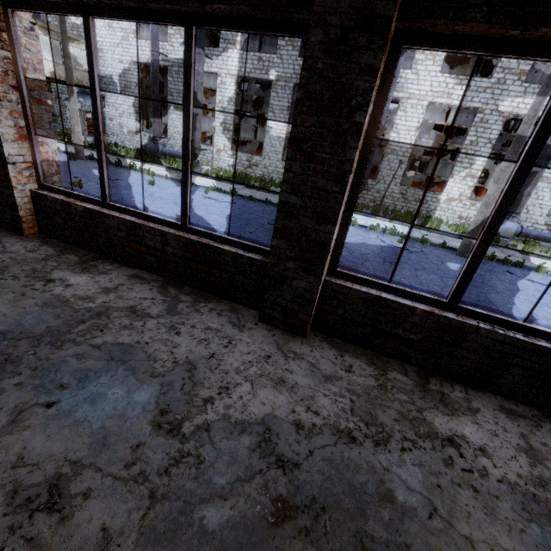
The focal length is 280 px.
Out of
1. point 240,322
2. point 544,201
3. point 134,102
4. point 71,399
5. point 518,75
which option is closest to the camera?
point 71,399

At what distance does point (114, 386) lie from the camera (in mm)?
2207

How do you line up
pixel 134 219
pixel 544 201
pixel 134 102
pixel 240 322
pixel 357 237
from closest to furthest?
1. pixel 240 322
2. pixel 134 219
3. pixel 357 237
4. pixel 544 201
5. pixel 134 102

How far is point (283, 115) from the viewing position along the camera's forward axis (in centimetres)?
2045

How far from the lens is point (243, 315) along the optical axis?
3.36 metres

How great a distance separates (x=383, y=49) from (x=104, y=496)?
343cm

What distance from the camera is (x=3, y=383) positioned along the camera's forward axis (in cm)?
207

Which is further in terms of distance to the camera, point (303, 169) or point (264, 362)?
point (264, 362)

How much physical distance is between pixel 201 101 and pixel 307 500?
81.8ft

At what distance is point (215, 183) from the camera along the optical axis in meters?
17.8

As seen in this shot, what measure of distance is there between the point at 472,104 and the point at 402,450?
21.7 metres

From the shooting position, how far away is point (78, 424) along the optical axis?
6.22 ft

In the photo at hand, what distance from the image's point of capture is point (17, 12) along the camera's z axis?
3414mm

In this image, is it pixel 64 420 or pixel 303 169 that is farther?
pixel 303 169

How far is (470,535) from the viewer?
67.3 inches

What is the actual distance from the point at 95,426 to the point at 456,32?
12.7 feet

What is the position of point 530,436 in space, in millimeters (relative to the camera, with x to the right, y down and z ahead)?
(2282, 1443, 2463)

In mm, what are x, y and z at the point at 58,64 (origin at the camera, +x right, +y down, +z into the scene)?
(-16620, -16159, 21062)

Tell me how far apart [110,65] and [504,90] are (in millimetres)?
29302

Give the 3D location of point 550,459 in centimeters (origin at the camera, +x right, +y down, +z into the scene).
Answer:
(229, 153, 229)

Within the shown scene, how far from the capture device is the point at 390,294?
2955 mm

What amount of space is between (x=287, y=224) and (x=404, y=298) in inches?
58.1

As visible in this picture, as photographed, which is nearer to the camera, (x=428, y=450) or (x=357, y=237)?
(x=428, y=450)
